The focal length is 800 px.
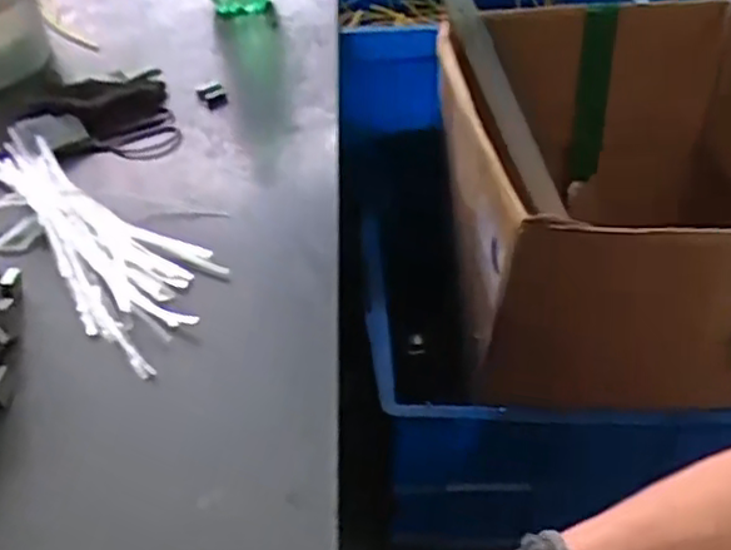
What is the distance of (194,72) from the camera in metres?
1.00

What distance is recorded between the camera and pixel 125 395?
678 millimetres

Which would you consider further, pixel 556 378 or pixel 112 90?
pixel 556 378

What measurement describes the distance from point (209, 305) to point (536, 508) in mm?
681

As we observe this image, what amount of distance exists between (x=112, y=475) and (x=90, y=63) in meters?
0.55

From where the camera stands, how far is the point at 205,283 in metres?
0.76

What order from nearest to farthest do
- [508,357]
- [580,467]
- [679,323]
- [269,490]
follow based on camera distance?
[269,490], [679,323], [508,357], [580,467]

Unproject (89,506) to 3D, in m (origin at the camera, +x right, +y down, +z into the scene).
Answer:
(-0.211, 0.177, 0.607)

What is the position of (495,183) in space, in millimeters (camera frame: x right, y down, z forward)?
(135, -95, 829)

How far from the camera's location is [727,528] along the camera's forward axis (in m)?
0.39

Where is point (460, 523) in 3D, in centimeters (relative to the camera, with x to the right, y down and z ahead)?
(14.9, 39.0, 124.6)

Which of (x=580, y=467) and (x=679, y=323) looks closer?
(x=679, y=323)

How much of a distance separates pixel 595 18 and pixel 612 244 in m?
0.36

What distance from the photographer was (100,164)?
2.780 feet

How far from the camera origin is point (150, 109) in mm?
906

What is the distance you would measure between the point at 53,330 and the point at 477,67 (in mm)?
583

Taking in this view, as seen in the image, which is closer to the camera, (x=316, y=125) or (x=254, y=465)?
(x=254, y=465)

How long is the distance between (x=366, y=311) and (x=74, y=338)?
0.47m

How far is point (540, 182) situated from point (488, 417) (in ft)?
1.15

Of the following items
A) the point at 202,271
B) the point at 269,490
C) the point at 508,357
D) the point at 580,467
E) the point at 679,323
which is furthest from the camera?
the point at 580,467

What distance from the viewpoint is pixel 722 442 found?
3.336ft

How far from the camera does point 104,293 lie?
2.421 feet

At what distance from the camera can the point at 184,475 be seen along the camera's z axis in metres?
0.63
